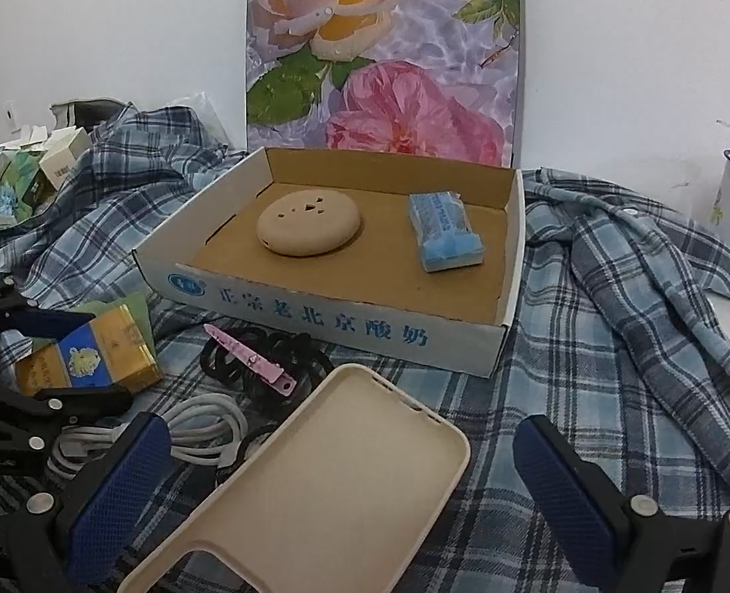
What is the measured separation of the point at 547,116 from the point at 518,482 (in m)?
0.364

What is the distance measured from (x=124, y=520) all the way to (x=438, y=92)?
14.68 inches

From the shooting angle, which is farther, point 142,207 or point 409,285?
point 142,207

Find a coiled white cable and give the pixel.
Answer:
[201, 425]

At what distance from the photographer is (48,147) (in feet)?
1.373

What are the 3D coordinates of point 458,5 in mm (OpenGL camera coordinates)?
(87, 257, -289)

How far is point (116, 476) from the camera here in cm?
7.2

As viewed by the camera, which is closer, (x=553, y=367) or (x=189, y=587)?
(x=189, y=587)

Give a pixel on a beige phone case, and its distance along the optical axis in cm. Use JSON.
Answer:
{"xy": [300, 526], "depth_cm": 12.9}

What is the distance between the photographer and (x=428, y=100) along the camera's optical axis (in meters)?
0.341

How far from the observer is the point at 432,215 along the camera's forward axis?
0.272 m

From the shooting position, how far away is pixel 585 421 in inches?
6.89

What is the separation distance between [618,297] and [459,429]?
14.1cm

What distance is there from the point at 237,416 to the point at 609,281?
0.228 metres

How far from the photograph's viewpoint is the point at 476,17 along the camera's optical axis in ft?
0.946

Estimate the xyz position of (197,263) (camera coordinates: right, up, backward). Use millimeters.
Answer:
(-128, 25, -295)

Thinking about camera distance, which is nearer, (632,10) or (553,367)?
(553,367)

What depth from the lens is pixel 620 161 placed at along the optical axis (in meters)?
0.361

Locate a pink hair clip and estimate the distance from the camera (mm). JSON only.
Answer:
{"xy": [250, 363], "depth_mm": 197}

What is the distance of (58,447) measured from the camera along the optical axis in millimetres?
154
